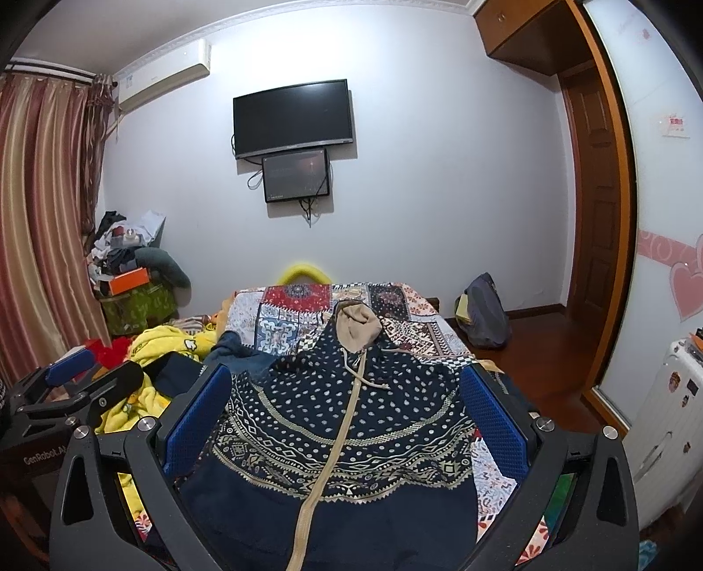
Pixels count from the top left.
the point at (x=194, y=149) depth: 139 cm
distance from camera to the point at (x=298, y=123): 131 cm
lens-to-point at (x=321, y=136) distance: 134 cm
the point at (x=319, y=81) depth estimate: 123 cm
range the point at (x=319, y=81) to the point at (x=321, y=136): 38 cm
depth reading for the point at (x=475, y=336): 148 cm
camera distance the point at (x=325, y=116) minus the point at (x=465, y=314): -23 cm
